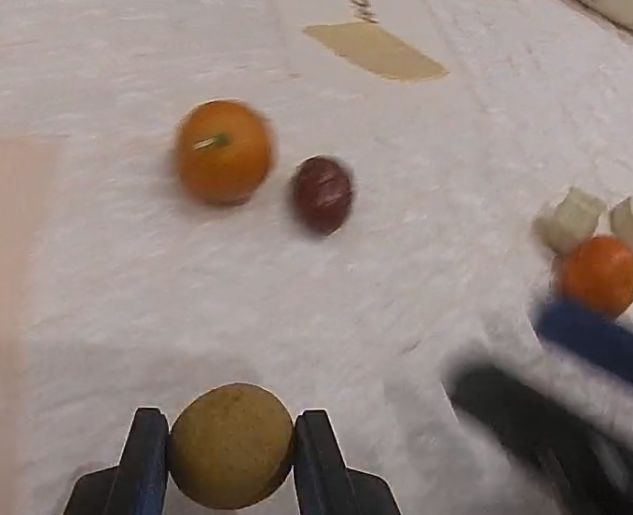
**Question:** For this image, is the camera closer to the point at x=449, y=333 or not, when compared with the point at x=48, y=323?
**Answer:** nope

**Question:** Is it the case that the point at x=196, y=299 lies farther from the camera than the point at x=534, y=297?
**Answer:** nope

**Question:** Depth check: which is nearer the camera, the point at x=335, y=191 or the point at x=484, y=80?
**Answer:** It's the point at x=335, y=191.

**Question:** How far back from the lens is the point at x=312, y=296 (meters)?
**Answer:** The camera is 0.187 metres from the point at x=312, y=296.

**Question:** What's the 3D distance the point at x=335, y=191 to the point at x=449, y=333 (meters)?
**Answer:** Roughly 0.064 metres in a straight line.

